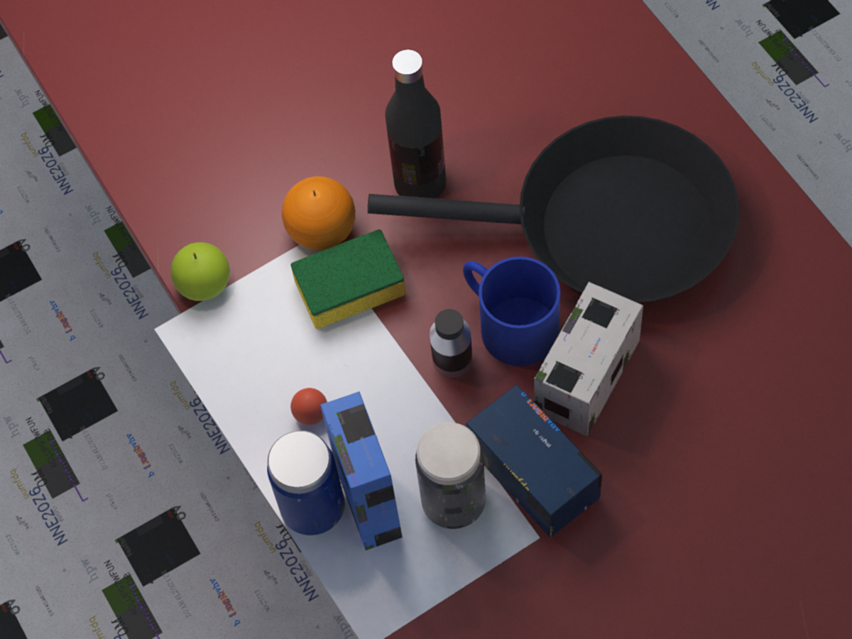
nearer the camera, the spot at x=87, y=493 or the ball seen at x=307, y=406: The ball seen at x=307, y=406.
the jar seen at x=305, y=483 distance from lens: 176 cm.
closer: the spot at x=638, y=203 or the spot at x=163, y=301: The spot at x=638, y=203.
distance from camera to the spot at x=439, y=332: 187 cm.
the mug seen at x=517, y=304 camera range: 197 cm.
